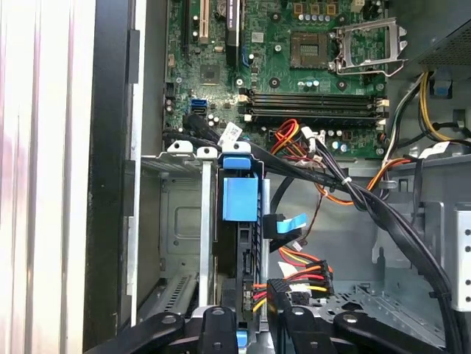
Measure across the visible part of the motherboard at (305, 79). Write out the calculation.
Physical size ~ 24.3 cm
Edges: (166, 79), (384, 79)
Size in pixels = 384 - 166 = 218 px
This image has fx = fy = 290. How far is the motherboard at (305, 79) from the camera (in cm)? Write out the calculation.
Distance = focal length * physical size / size in pixels = 290 * 24.3 / 218 = 32.3 cm
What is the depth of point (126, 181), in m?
0.165
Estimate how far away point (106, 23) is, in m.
0.163
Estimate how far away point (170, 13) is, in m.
0.327
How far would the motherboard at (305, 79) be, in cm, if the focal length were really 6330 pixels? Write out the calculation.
Distance = focal length * physical size / size in pixels = 6330 * 24.3 / 218 = 705.6 cm
